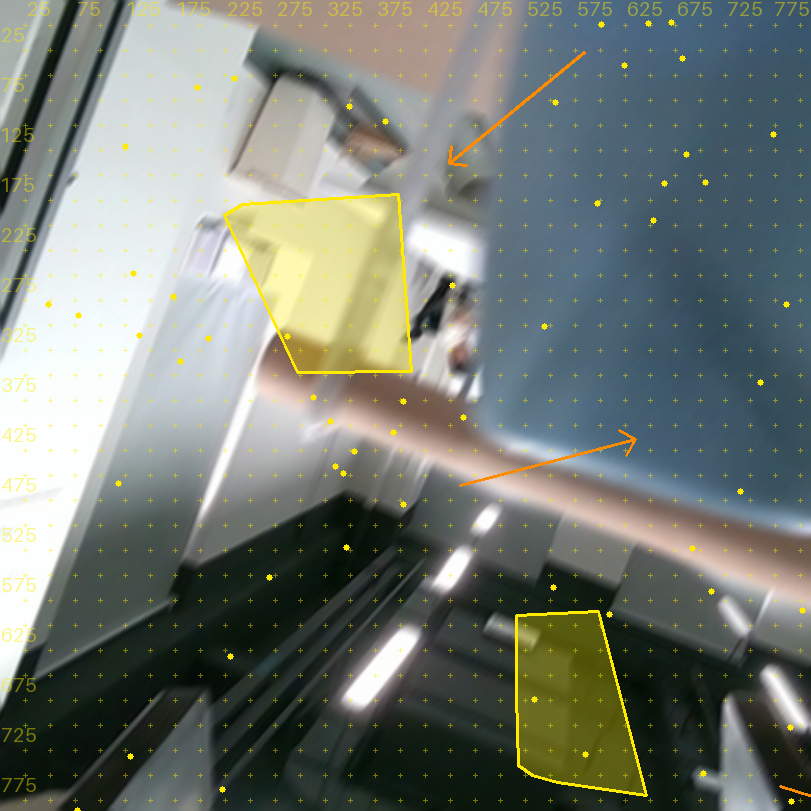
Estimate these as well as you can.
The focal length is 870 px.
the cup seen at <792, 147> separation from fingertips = 0.116 meters
